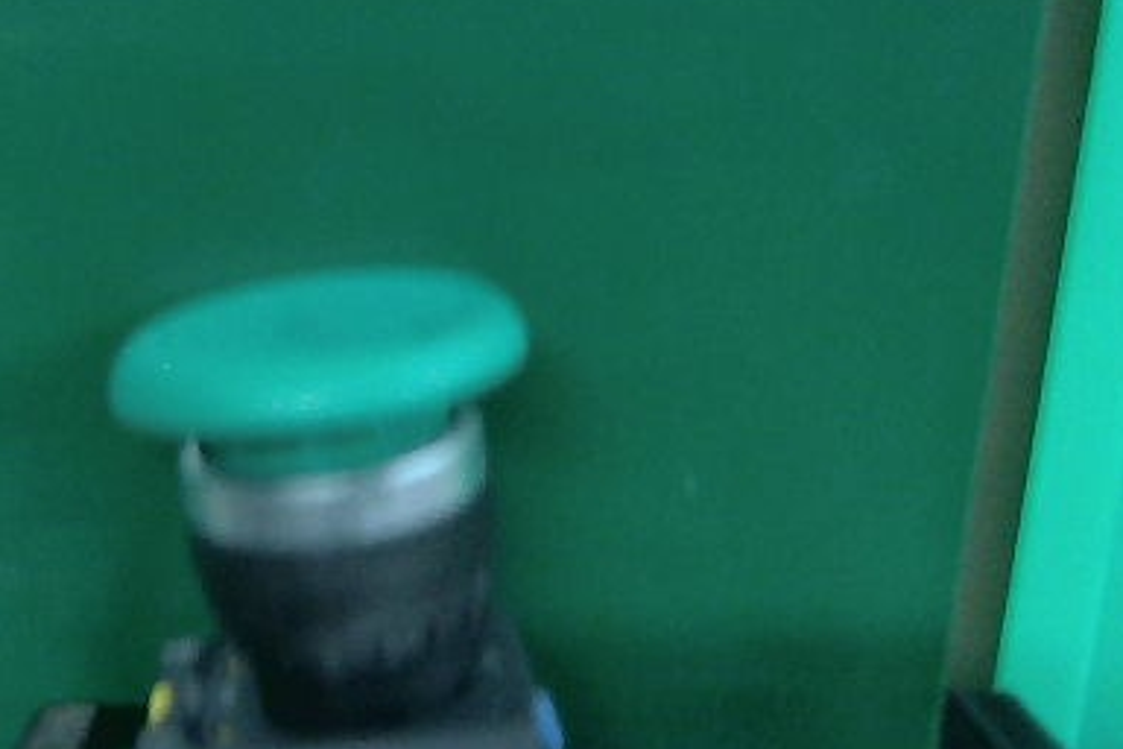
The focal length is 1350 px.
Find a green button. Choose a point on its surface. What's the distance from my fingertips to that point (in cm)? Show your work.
Where the fingertips would meet: pixel (521, 739), depth ≈ 16.0 cm
Green button: pixel (337, 370), depth ≈ 12.2 cm
Forward = object depth - fingertip depth = 12.2 - 16.0 = -3.8 cm
Right of the fingertips ≈ -1.9 cm
Down from the fingertips ≈ -4.7 cm
Total distance = √(forward² + right² + down²) = √((-3.8)² + (-1.9)² + (-4.7)²) = 6.3 cm
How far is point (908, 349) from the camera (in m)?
0.145
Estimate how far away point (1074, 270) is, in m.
0.193
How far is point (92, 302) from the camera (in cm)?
13.6
